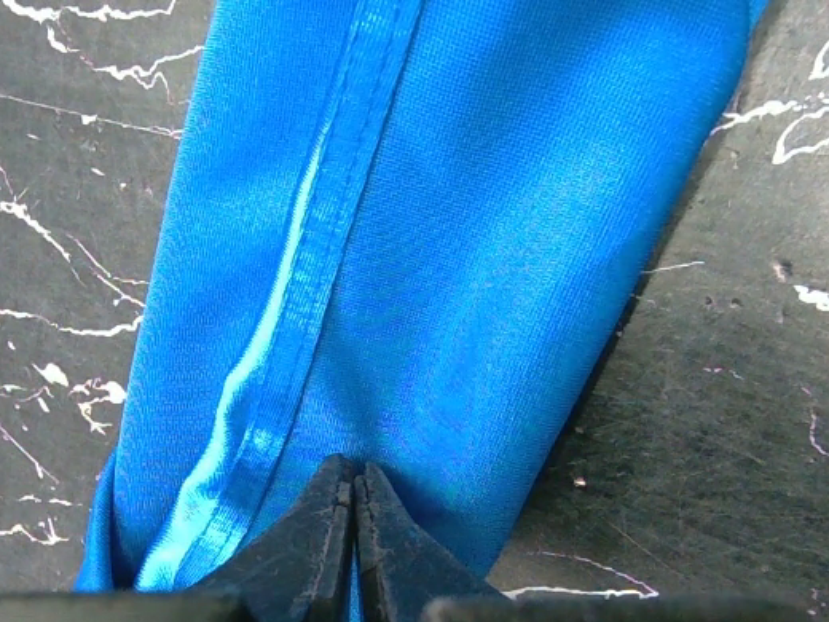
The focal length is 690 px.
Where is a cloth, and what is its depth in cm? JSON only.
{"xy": [439, 150], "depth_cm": 12.4}
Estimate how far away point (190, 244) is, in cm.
14.2
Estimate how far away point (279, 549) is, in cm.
9.3
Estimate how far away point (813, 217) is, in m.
0.111
